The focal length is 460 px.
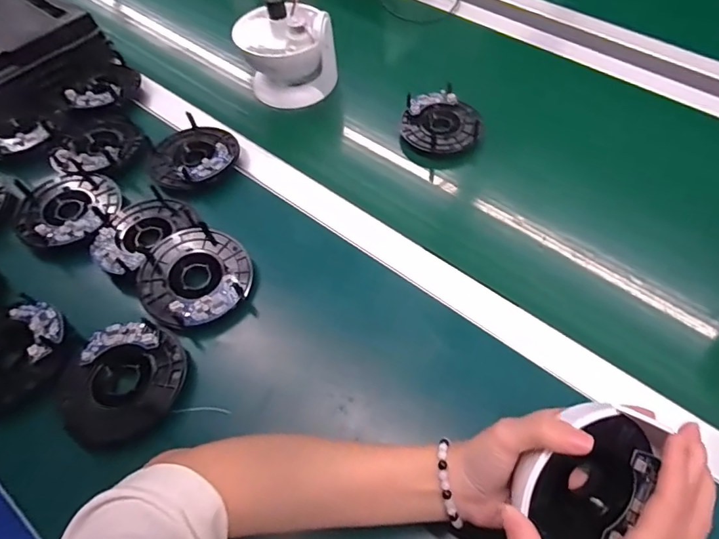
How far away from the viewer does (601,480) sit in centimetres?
29.1

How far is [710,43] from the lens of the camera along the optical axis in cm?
87.8

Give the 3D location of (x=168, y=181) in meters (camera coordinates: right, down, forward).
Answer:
(-0.215, -0.101, 0.549)

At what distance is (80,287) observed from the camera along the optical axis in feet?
1.631

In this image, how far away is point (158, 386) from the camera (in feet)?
1.345

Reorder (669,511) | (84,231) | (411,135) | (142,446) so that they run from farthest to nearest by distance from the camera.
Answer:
(411,135) → (84,231) → (142,446) → (669,511)

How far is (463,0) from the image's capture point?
2.480 feet

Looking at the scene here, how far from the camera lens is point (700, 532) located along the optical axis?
24.4 centimetres

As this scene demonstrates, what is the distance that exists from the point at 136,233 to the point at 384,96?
616 millimetres

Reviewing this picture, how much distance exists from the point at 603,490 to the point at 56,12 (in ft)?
2.828

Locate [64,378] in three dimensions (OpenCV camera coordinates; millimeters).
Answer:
(-250, 93, 419)

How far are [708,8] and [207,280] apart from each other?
42.54 inches

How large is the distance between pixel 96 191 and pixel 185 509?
15.42 inches

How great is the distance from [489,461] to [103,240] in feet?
1.406

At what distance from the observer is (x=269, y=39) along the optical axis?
0.581m

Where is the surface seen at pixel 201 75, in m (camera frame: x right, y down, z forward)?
(-0.219, -0.273, 0.669)

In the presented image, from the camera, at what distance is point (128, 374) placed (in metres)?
0.424

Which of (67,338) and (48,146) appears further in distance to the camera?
(48,146)

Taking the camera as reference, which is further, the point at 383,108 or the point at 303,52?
the point at 383,108

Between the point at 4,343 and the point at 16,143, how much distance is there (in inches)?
10.70

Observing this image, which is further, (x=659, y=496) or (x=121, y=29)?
(x=121, y=29)

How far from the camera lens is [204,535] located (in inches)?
11.44

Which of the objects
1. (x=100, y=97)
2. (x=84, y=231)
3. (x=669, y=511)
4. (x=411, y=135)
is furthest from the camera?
(x=100, y=97)
